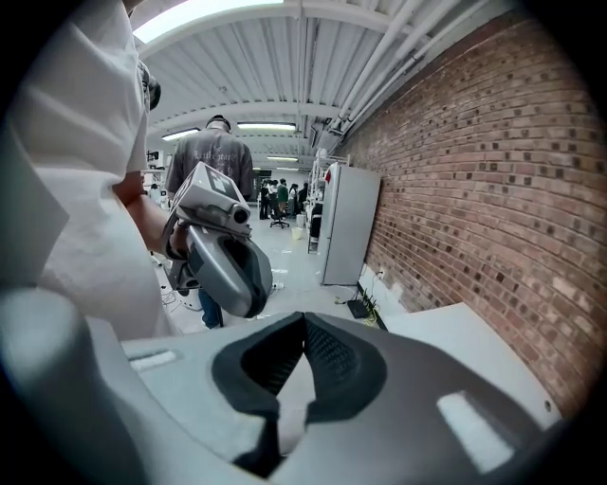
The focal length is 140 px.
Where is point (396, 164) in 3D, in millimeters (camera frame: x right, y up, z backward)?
(866, 730, -1109)

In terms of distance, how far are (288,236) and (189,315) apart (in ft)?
8.263

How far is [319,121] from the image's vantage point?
2449mm

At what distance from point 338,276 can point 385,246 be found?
2.185 ft

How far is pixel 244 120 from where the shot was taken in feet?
7.248

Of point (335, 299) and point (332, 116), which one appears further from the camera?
point (332, 116)

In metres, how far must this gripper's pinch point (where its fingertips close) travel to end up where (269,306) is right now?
1.402

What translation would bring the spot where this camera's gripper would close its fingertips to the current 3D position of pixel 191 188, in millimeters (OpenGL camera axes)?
(-99, 103, -2)

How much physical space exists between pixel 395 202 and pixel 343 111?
62.14 inches

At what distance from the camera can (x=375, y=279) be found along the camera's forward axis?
140.8cm

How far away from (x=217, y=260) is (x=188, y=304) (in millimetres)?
1516

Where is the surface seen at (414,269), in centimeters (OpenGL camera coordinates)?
(82.1, -20.7, -90.1)

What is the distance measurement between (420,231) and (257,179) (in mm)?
4024

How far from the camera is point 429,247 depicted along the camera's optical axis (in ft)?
2.571

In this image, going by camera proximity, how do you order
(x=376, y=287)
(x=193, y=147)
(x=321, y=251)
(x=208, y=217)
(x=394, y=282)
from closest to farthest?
(x=208, y=217) → (x=193, y=147) → (x=394, y=282) → (x=376, y=287) → (x=321, y=251)

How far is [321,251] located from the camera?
1791 millimetres

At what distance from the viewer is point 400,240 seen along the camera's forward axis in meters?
1.089

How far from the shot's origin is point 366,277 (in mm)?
1573

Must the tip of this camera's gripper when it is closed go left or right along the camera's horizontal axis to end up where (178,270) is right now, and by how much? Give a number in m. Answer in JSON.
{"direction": "left", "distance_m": 0.136}

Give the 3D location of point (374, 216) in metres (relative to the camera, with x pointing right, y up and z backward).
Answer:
(0.800, 0.293, -1.538)

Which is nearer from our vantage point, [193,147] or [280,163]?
[193,147]

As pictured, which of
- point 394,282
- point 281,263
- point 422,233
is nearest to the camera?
point 422,233

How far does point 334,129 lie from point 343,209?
1909 millimetres

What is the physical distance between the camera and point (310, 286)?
1.704m

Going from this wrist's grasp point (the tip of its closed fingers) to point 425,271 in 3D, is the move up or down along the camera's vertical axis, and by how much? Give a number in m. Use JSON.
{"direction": "down", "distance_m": 0.151}

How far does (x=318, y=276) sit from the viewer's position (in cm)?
184.5

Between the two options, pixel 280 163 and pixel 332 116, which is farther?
pixel 280 163
